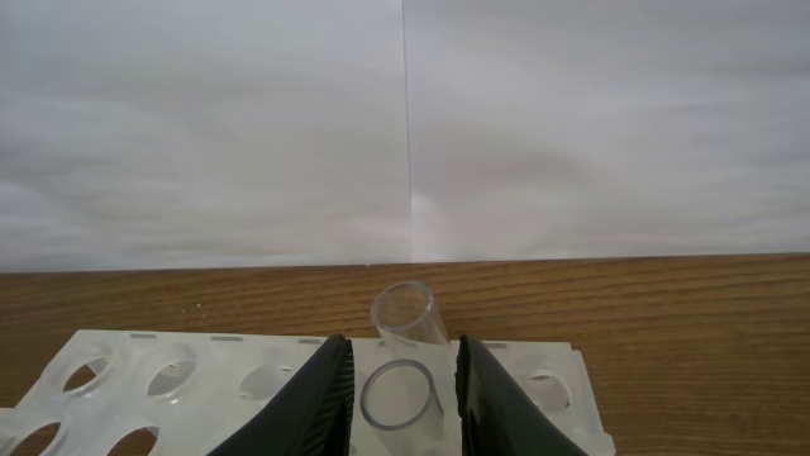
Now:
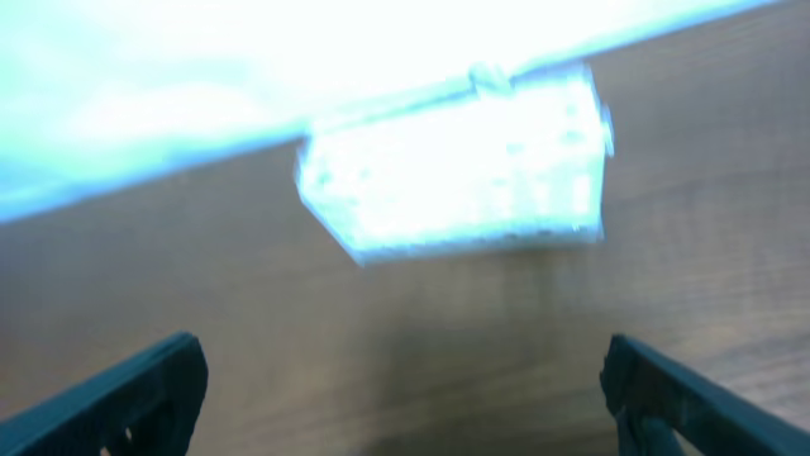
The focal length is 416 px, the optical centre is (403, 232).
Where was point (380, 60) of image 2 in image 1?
[274, 216]
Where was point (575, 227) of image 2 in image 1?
out of view
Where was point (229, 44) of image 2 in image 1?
[63, 147]
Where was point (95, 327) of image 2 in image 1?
out of view
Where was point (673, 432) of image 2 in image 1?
on the gripper
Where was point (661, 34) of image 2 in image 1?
[619, 271]
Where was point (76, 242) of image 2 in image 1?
out of view
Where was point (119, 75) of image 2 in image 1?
out of view
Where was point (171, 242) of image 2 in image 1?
out of view
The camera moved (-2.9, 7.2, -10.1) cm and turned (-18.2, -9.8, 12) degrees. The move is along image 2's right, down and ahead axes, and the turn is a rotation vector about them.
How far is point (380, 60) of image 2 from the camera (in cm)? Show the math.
Same point in image 1: (274, 216)
Lens distortion: small
With the camera's turn undone = (274, 216) rotated by (18.2, 9.8, -12) degrees = (329, 102)
Shift in x = 329 − 380 = -51 px
Pixels from centre = 329 − 403 = -74 px
Depth = (focal length × move right − pixels from centre × move ahead) ÷ shift = (416 × (-2.9) − (-74) × (-10.1)) ÷ (-51) = (-1206.4 − 747.4) ÷ (-51) = -1953.8 ÷ (-51) = 38.3 cm
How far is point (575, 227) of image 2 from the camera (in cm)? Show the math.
Same point in image 1: out of view, so can't triangulate
Estimated depth ≈ 27.8 cm
